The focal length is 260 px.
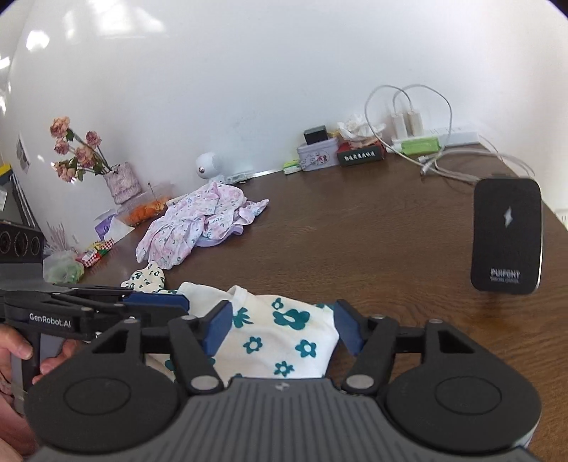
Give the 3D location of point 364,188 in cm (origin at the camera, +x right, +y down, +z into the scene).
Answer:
(14.4, -9.4, 45.5)

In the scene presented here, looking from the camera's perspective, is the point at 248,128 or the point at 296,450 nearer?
the point at 296,450

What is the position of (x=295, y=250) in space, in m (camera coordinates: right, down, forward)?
(0.016, 0.012, 0.359)

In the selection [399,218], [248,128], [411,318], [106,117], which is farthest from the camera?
[106,117]

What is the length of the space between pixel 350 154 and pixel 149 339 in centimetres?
58.9

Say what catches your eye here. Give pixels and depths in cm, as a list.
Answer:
- pink garment (199, 220): 49.7 cm

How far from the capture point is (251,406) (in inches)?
1.84

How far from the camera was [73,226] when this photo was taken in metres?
1.665

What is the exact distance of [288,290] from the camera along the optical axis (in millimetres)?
294

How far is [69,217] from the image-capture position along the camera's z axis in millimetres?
1612

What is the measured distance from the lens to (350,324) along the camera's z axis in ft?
0.330

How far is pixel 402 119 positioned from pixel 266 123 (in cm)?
37.8

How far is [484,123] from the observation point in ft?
1.563

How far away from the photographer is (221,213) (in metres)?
0.503

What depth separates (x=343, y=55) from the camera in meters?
0.531

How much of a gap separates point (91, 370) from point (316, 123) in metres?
0.720

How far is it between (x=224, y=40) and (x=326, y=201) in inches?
22.81

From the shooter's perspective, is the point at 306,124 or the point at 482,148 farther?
the point at 306,124
